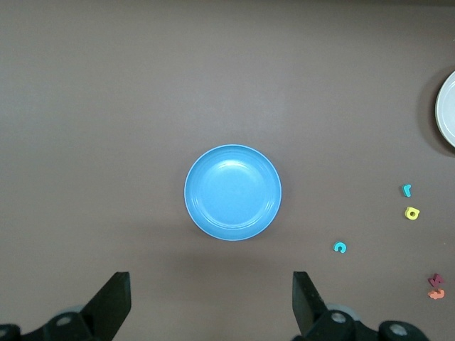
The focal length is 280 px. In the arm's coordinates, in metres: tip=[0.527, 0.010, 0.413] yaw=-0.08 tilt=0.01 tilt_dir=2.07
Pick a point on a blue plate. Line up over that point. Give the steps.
Blue plate: at (232, 185)
Going straight down, the gripper lands at: (226, 188)
Offset right in the image: about 0.013 m
Offset up in the image: about 0.006 m
Image right, in the arm's axes = (cos(yaw), sin(yaw)) = (cos(-0.08), sin(-0.08)) = (0.997, -0.080)
Image up, in the arm's axes = (-sin(yaw), cos(yaw)) = (0.080, 0.997)
Move = offset right * image right + offset up * image up = 0.013 * (0.997, -0.080) + 0.006 * (0.080, 0.997) = (0.013, 0.005) m
Target = tip + move = (0.527, 0.010) + (0.013, 0.005) = (0.540, 0.015) m
Length of the move = sqrt(0.013^2 + 0.005^2) = 0.014 m
Lined up before the move (within 0.02 m)? 0.014 < 0.02, so yes
